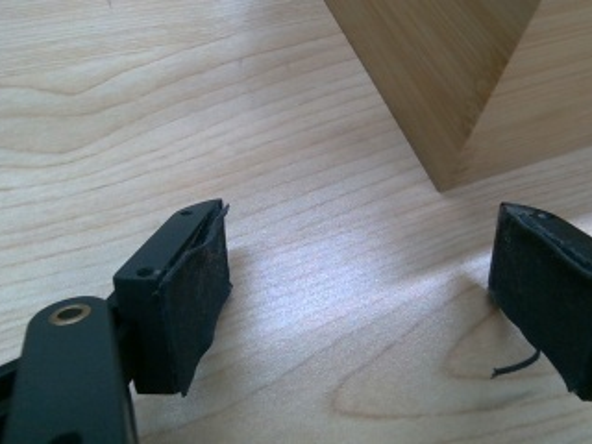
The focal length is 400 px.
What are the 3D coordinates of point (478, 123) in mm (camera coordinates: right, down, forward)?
(42, -23, 90)

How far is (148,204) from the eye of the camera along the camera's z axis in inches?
4.55

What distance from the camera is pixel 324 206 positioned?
114 mm

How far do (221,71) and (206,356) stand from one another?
0.10 m

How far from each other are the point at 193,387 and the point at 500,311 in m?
0.08

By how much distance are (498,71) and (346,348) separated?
6.9cm

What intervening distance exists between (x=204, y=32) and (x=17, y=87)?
65 mm

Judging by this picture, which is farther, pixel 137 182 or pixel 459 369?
pixel 137 182

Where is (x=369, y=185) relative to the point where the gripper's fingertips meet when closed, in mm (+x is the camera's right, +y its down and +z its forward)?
(5, -13, 6)

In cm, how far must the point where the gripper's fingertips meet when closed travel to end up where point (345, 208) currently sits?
0.7

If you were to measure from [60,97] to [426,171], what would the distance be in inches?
4.76

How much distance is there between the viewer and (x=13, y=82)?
140 mm

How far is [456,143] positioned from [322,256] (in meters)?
0.04

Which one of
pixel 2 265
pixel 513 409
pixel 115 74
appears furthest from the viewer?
pixel 115 74

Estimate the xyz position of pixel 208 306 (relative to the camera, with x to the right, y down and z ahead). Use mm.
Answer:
(-17, 16, 79)

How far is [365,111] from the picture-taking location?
0.13 meters

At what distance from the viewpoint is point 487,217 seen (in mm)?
111

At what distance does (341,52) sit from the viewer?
0.14m

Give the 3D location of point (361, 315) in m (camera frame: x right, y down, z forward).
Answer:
(0.016, 0.023, 0.099)

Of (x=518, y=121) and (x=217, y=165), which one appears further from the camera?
(x=217, y=165)

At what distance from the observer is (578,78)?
8.7cm

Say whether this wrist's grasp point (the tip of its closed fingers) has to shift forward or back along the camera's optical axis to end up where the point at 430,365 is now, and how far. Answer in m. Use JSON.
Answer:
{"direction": "back", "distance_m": 0.018}

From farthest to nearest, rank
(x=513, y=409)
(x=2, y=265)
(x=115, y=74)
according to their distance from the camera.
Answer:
(x=115, y=74)
(x=2, y=265)
(x=513, y=409)

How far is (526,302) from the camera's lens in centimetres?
7.6

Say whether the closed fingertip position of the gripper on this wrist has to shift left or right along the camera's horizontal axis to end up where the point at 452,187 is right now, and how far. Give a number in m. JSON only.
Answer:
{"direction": "right", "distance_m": 0.029}

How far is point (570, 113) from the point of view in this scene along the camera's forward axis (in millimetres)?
100
